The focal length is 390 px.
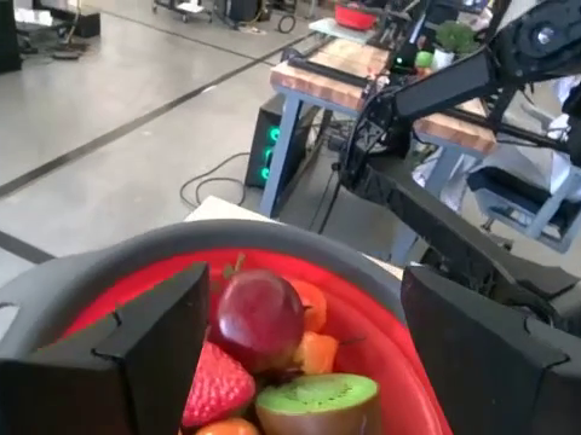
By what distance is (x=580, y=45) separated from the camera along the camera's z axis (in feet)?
1.02

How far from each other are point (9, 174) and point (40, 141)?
0.35 m

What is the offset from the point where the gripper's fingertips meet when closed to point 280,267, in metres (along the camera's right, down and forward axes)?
(-0.011, 0.009, 0.118)

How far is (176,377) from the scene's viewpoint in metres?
0.08

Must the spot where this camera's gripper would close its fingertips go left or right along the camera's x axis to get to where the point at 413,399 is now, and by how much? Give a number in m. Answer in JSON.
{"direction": "right", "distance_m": 0.056}

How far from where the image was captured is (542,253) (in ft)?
7.39

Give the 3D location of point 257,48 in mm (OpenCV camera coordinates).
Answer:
(-407, -2039, 4729)

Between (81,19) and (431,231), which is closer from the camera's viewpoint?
(431,231)

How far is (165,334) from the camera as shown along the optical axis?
0.07m

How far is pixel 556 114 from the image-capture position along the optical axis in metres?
1.53

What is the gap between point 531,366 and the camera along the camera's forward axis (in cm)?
6.2

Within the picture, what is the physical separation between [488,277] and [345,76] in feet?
3.68

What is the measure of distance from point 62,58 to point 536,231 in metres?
3.54

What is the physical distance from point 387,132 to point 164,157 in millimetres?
2008

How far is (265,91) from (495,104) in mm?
2490

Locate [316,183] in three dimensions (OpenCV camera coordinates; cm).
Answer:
(13.8, -18.6, 213.8)

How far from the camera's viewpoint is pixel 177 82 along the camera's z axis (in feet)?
10.74

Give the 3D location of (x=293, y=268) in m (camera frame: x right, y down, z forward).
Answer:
(0.001, 0.030, 0.229)

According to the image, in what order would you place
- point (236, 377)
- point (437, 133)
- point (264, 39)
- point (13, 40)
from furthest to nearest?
point (264, 39), point (13, 40), point (437, 133), point (236, 377)

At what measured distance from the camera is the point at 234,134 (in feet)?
8.94

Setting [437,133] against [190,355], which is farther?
[437,133]

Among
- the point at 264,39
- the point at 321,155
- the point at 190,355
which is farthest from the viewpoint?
the point at 264,39

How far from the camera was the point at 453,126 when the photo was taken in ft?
4.24

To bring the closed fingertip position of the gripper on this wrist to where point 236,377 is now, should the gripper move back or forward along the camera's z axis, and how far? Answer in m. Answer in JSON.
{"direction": "forward", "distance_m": 0.035}

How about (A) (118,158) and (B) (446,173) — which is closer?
(B) (446,173)

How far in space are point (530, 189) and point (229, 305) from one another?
6.623ft

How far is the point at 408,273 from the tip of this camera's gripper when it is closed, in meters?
0.03
